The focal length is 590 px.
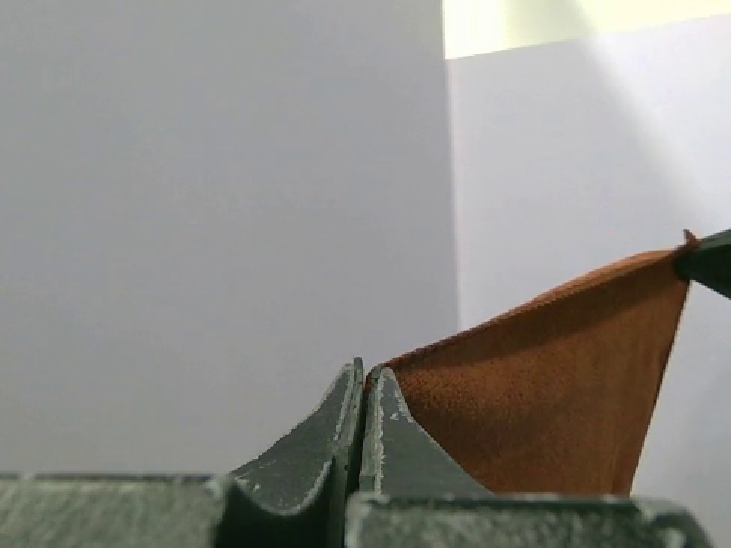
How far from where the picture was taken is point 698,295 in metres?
0.79

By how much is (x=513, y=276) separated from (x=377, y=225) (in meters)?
0.25

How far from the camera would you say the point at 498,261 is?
1021mm

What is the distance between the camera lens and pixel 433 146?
3.318 ft

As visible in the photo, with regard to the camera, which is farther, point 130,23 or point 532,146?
point 532,146

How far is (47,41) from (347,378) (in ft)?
2.07

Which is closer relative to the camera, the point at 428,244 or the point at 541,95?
the point at 541,95

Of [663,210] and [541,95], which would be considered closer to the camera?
[663,210]

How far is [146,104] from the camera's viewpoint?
0.69 metres

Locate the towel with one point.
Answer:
[564, 396]

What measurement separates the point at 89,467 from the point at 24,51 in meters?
0.46

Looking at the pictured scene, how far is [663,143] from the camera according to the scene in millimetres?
795

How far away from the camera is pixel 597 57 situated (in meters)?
0.85

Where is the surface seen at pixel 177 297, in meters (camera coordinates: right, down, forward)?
(-0.232, 0.030, 0.739)

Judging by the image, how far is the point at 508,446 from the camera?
199 millimetres

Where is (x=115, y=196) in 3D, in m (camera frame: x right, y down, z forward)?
(-0.278, -0.086, 0.675)

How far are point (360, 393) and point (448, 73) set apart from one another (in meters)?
0.99

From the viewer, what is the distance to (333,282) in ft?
2.96
